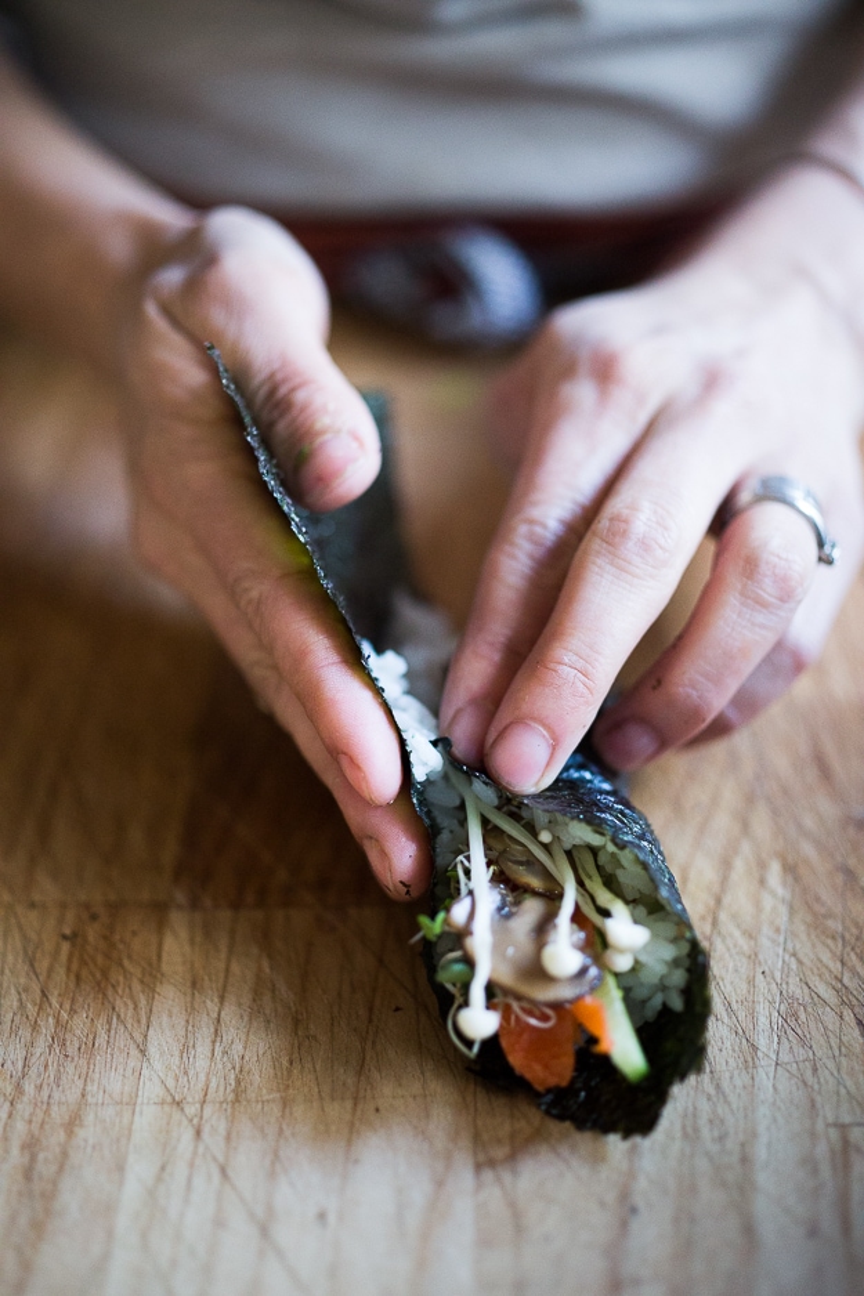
Query: Is the camera more than 20 cm away from the silver ring @ (780, 496)? Answer yes or no.
Result: Yes
Query: What's the spatial distance between the silver ring @ (780, 496) and the sushi hand roll @ (517, 866)? (in cm) No need to be exact.
Result: Approximately 8 cm
Query: camera to the sushi hand roll distance pls
(in cm) No need to be exact.
Result: Approximately 26 cm
Query: what is distance between the surface at (138, 1090) and the surface at (528, 898)
(in cm) No need to be exact.
Result: Approximately 7 cm
